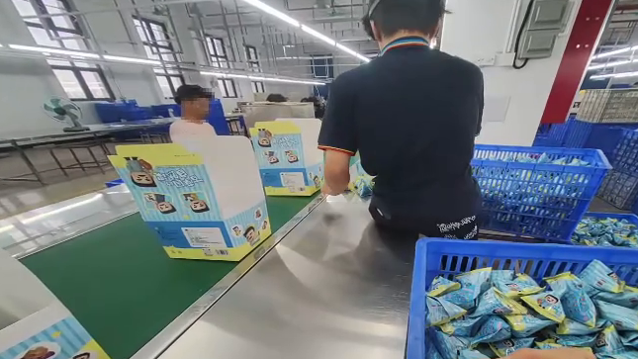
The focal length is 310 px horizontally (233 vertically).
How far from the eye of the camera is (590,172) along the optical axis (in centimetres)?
100.6

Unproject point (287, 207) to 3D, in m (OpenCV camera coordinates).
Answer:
(-0.133, 0.160, 1.325)

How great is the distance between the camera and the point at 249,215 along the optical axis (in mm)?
836

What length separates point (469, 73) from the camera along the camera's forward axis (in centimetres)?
81.3

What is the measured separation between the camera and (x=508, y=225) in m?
1.180

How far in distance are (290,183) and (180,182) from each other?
58.9 centimetres

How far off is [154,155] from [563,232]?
1.382 metres

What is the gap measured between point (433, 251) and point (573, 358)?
38.5 centimetres

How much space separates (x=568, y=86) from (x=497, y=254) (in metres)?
2.167

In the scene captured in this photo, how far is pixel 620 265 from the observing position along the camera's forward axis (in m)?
0.445

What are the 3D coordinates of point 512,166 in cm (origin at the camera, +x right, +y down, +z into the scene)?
(71.9, -7.1, 113.3)

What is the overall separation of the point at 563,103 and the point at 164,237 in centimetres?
257.3

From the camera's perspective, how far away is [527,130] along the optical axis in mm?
2174

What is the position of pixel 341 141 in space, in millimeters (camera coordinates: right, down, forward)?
(60, -122, 868)

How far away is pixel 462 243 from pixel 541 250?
135mm

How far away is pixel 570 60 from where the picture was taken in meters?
1.950

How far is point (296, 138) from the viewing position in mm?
1225

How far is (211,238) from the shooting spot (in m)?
0.768
